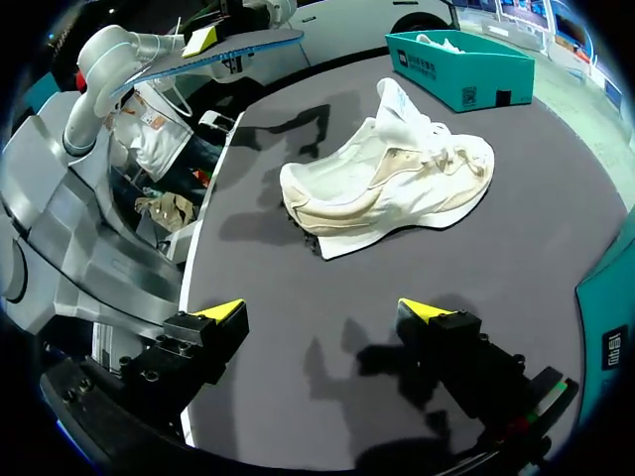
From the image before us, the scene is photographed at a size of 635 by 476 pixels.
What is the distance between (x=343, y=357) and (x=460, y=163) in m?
0.256

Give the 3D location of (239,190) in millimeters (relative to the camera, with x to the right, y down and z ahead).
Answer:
(-184, -84, 442)

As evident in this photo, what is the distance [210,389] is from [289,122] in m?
0.640

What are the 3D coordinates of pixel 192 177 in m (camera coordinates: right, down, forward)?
(-0.702, -0.279, 0.968)

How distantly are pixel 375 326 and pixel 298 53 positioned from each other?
2649mm

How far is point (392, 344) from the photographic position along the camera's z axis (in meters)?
0.187

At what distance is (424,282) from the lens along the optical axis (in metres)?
0.209

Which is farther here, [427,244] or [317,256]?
[317,256]

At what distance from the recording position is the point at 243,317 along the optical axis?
10.1cm

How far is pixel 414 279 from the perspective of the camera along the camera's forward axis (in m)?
0.216

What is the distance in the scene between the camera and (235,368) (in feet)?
0.750

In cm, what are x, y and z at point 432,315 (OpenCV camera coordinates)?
(5.0, 4.0, 8.0)

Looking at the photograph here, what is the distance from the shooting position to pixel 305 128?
48.3 cm

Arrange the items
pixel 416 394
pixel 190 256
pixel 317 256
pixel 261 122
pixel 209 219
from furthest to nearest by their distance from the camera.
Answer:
pixel 261 122
pixel 209 219
pixel 190 256
pixel 317 256
pixel 416 394

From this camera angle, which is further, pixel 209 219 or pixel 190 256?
pixel 209 219

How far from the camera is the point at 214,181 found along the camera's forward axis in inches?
20.63

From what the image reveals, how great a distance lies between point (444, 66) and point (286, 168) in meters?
0.397

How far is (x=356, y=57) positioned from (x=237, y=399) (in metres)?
2.787

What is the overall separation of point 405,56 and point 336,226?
555 millimetres

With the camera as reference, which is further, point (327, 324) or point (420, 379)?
point (327, 324)

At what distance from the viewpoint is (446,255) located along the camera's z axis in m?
0.213

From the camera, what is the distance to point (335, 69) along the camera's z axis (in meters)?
0.721

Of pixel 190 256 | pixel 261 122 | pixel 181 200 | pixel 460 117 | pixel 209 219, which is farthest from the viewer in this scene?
pixel 181 200
